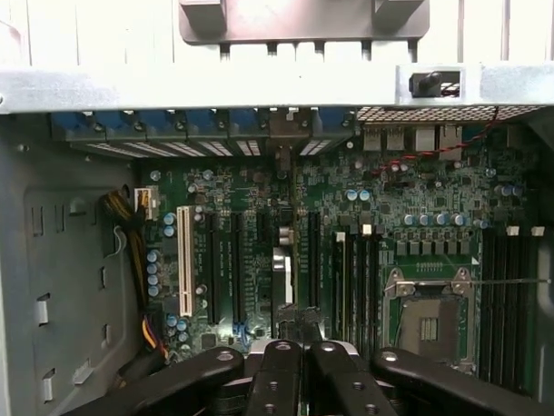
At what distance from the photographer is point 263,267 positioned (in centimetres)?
29.1

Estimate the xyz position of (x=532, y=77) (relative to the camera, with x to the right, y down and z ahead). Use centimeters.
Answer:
(9.9, -5.1, 13.8)

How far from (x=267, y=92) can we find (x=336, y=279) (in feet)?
0.615

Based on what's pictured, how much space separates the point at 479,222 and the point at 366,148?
0.113m

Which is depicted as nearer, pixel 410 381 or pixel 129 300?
pixel 410 381

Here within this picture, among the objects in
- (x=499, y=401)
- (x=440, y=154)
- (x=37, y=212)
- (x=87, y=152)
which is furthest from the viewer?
(x=440, y=154)

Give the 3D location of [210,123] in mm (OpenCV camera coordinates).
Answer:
(-32, -40, 171)

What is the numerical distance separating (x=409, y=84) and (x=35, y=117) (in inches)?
6.53

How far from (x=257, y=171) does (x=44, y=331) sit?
6.95 inches

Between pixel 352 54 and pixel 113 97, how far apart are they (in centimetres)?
23.0

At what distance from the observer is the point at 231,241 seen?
289 mm

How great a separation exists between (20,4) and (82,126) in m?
0.217

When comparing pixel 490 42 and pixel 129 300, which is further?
pixel 490 42

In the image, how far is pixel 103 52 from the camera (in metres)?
0.300

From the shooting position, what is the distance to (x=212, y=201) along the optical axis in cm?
28.8

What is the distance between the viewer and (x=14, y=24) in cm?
29.8

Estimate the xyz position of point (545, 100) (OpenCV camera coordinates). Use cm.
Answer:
(10.5, -4.2, 13.8)

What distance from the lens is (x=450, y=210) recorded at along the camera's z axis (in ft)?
0.956

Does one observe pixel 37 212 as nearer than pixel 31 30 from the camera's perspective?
Yes

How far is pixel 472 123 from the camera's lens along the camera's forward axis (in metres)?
0.254

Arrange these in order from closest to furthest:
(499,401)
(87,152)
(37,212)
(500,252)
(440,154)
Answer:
(499,401)
(37,212)
(87,152)
(440,154)
(500,252)

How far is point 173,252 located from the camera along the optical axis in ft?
0.930

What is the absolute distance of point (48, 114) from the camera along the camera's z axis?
17.4 cm
